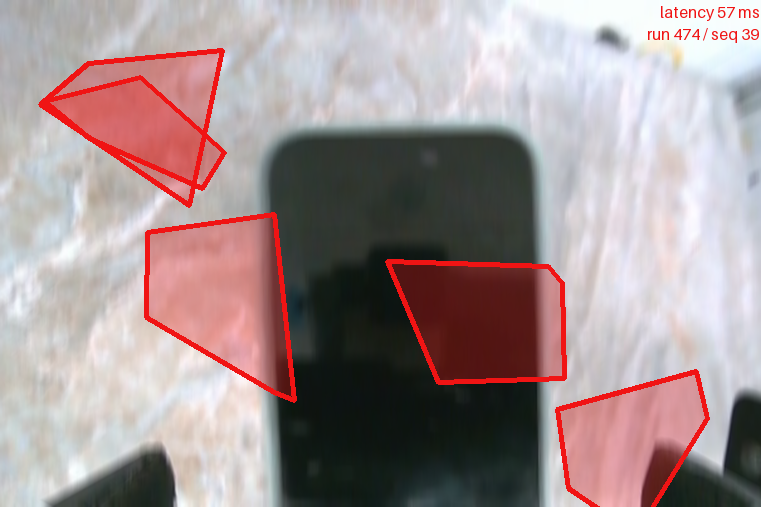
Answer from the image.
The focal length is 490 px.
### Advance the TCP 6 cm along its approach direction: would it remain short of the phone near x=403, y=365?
no

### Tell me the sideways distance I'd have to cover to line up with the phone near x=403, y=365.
0.1 cm left

